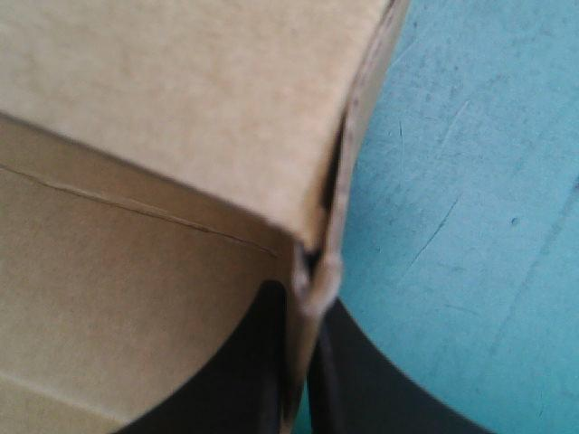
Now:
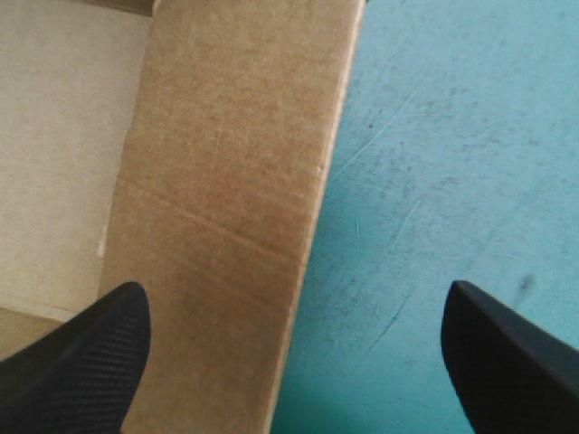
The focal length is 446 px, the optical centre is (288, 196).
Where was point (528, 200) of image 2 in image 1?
out of view
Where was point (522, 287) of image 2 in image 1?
[575, 188]
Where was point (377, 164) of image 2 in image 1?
[423, 65]
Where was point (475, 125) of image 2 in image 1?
[525, 18]
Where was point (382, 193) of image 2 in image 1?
[428, 96]
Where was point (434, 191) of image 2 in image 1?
[483, 90]
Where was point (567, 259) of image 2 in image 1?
out of view
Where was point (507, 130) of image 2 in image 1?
[559, 22]
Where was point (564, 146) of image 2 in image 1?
out of view
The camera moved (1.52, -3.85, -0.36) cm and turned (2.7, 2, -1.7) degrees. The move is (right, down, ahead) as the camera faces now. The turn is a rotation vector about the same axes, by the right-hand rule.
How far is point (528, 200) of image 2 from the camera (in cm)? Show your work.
In image 1: out of view, so can't triangulate
Estimated depth ~ 24.5 cm
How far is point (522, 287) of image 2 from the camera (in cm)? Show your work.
In image 1: (575, 188)
Lens distortion: small
With the camera's turn undone = (575, 188) rotated by (-2.7, -2, 1.7) degrees = (553, 217)
Parallax in y = 217 - 287 = -70 px
Pixels from centre = 217 - 196 = 21 px
Depth = (focal length * move down - pixels from centre * move ahead) / parallax = (446 * (-3.85) - 21 * (-0.36)) / (-70) = (-1717.1 - (-7.56)) / (-70) = -1709.54 / (-70) = 24.4 cm
